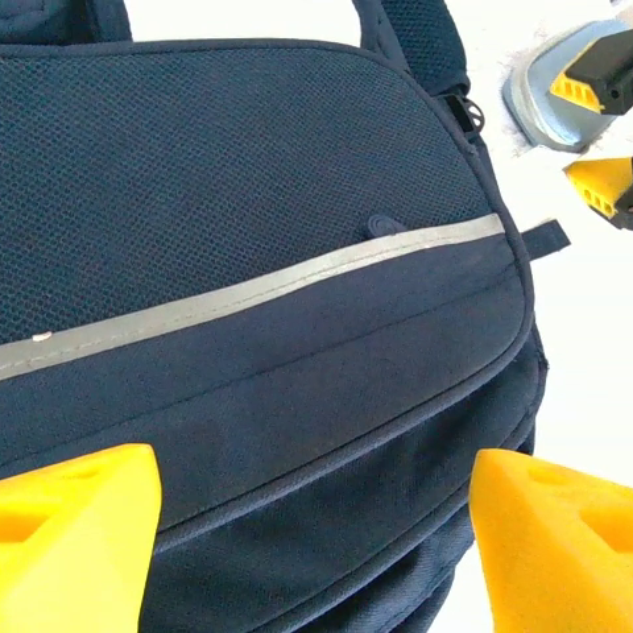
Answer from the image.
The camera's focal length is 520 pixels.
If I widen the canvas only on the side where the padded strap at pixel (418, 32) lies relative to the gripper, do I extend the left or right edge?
right
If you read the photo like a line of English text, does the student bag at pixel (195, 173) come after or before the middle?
before
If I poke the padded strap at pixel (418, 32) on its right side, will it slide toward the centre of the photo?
yes
